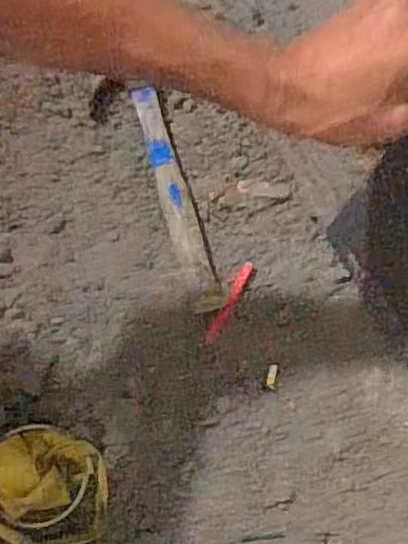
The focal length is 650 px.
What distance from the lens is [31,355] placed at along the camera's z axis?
0.67 m

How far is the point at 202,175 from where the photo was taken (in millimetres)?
765

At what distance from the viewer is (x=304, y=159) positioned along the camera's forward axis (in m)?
0.75

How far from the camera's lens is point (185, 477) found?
0.63 meters

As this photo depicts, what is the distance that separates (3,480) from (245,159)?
450 mm

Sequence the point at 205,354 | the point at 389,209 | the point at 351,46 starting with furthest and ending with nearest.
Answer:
the point at 205,354 > the point at 389,209 > the point at 351,46

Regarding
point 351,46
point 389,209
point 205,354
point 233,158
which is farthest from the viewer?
point 233,158

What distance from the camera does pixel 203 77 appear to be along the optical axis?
1.320ft

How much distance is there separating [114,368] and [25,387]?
9.5 centimetres

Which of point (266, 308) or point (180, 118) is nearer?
point (266, 308)

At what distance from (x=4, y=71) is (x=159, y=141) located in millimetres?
212

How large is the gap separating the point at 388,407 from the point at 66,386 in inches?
13.07

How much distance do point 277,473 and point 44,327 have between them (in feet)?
0.94

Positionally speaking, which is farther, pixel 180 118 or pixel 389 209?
pixel 180 118

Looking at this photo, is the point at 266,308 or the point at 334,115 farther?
the point at 266,308

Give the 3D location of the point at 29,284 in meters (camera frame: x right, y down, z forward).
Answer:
(-0.190, 0.013, 0.696)

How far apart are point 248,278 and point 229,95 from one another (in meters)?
0.31

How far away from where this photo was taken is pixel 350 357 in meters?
0.68

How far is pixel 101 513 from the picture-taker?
2.000 ft

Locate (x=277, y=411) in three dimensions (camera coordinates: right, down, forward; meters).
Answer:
(0.076, 0.144, 0.661)

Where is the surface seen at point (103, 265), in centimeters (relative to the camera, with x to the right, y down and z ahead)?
(-11.1, -0.6, 71.2)

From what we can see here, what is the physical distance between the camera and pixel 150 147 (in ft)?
2.49

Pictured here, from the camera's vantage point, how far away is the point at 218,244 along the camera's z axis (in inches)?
28.52
